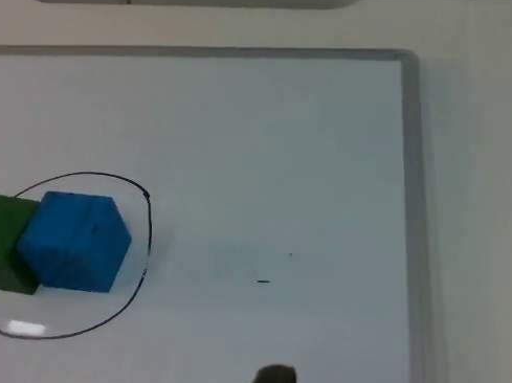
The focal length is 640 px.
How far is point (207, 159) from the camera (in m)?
0.550
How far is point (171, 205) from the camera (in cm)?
51.8
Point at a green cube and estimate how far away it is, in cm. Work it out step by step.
Pixel: (9, 211)
Endpoints: (14, 291), (15, 198)
Size in pixels = sqrt((15 - 14)^2 + (291 - 198)^2) = 93 px
True size ≈ 6.7 cm
Depth = focal length * true size / size in pixels = 640 * 6.7 / 93 = 46.1 cm
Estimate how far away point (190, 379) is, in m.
0.420
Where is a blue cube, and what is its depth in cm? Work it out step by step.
Pixel: (75, 241)
Endpoints: (21, 235), (128, 247)
Size in pixels = sqrt((128 - 21)^2 + (247 - 235)^2) = 108 px
True size ≈ 7.5 cm
Depth = focal length * true size / size in pixels = 640 * 7.5 / 108 = 44.4 cm
